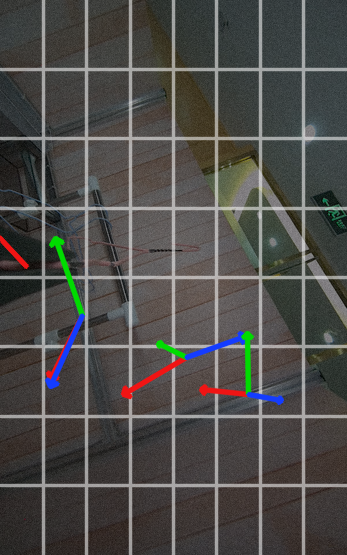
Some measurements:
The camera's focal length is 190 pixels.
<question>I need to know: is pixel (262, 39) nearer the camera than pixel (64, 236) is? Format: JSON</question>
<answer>{"answer": false}</answer>
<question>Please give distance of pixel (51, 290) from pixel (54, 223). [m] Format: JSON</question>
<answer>{"answer_m": 0.259}</answer>
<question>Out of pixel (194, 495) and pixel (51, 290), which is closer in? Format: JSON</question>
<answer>{"answer": "pixel (194, 495)"}</answer>
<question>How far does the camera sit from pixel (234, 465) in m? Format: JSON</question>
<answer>{"answer_m": 0.393}</answer>
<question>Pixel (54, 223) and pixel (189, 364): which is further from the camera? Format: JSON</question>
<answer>{"answer": "pixel (54, 223)"}</answer>
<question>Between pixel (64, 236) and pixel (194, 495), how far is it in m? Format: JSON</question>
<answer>{"answer_m": 0.812}</answer>
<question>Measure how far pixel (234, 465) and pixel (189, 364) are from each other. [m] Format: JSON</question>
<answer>{"answer_m": 0.243}</answer>
